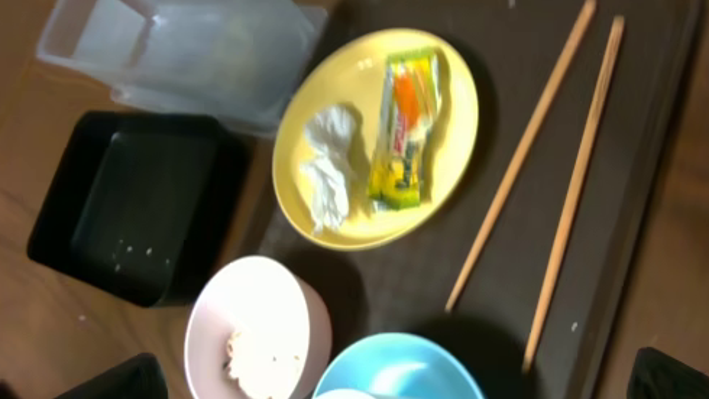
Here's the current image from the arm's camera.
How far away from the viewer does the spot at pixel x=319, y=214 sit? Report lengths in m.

roughly 0.360 metres

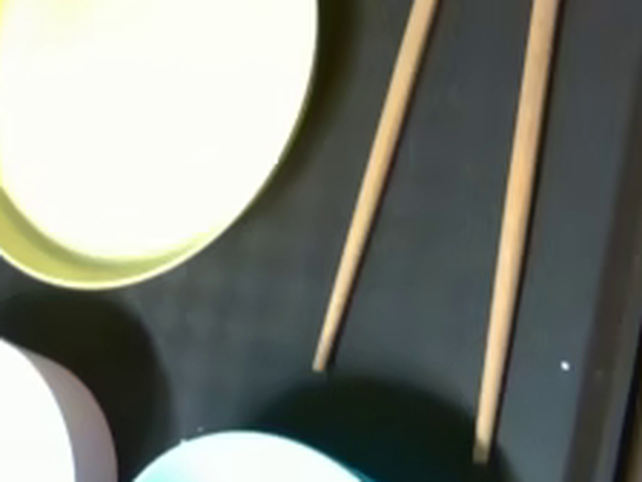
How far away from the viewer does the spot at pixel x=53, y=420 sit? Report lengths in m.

roughly 0.371 metres

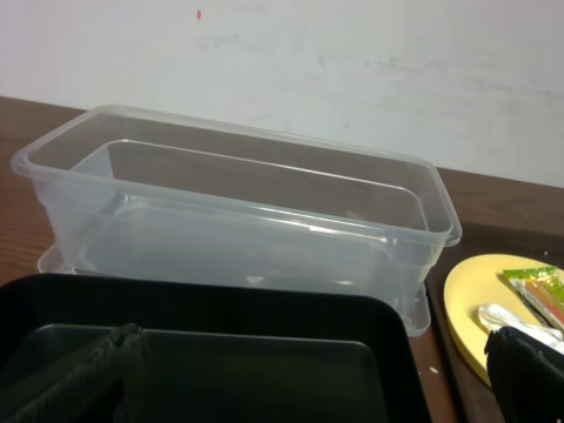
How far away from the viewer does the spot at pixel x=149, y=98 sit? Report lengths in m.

roughly 0.586 metres

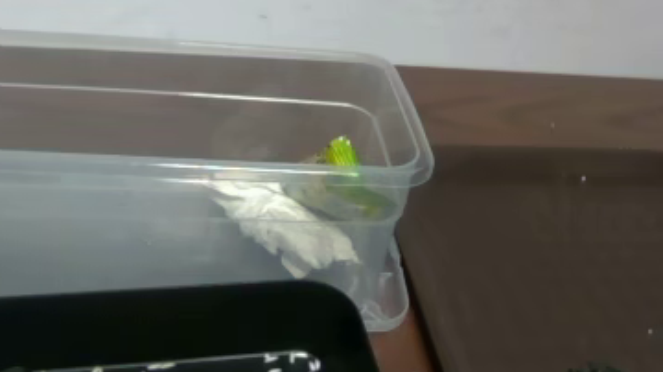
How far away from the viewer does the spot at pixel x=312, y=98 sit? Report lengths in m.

roughly 0.368 metres

